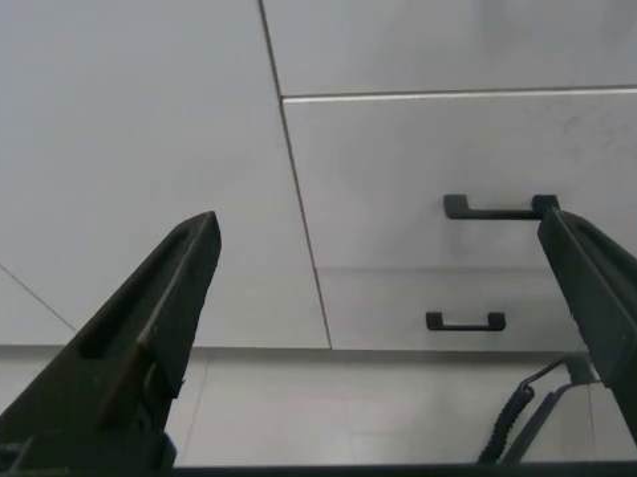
How far is the spot at pixel (321, 179) located from the spot at pixel (612, 62), in millimetres? Return JSON. -> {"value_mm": 244}
depth from camera for the spot at pixel (496, 158)
[millimetres] Return JSON. -> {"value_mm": 367}
how far apart the spot at pixel (207, 74) and the spot at pixel (315, 102)
[millimetres] Return JSON. -> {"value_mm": 82}
